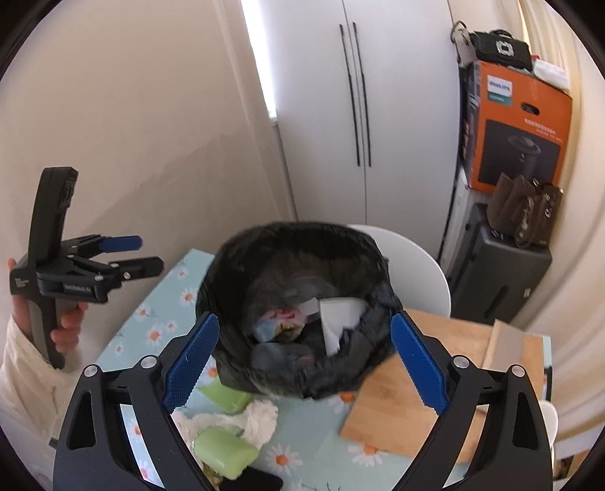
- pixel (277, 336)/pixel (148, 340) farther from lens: pixel (148, 340)
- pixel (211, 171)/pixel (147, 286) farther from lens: pixel (211, 171)
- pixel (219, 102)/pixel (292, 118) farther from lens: pixel (292, 118)
